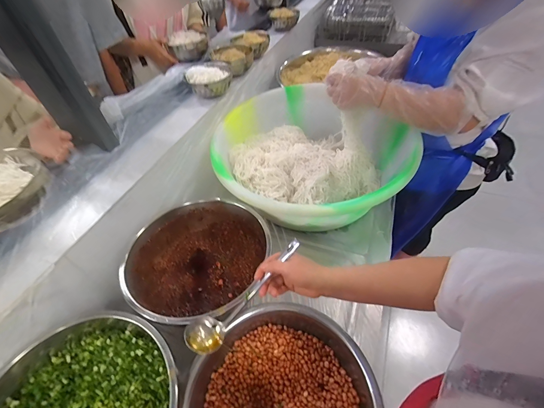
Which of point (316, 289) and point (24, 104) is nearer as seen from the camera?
point (316, 289)

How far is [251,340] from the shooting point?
0.592 meters

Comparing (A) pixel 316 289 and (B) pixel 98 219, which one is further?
(B) pixel 98 219

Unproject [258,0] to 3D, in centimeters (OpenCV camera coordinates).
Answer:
(-7.4, -112.0, 149.1)

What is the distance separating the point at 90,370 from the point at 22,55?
0.666 m

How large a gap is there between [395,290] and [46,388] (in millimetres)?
662

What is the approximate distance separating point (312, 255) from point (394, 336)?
2.604 feet

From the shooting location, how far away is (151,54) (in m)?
1.095

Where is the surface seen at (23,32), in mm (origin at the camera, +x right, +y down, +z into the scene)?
(-492, -338, 534)

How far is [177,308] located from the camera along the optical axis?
667mm

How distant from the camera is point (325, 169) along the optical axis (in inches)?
33.79

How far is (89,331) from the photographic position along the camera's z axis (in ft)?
1.899

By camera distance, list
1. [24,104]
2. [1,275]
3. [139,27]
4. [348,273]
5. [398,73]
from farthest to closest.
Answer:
1. [139,27]
2. [398,73]
3. [24,104]
4. [1,275]
5. [348,273]

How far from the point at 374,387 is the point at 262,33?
49.85 inches

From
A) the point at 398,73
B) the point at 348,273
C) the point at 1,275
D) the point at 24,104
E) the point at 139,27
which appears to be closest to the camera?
the point at 348,273

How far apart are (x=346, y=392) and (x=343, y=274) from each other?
27.5 cm

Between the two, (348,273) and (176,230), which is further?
(176,230)

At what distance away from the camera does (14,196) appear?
0.449 metres

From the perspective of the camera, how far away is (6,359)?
491 mm

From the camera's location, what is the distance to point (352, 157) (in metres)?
0.870

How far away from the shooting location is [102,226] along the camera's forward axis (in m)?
0.629

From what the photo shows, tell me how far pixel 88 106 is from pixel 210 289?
54.7 centimetres

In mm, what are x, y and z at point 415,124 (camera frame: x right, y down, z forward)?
(360, -198, 677)
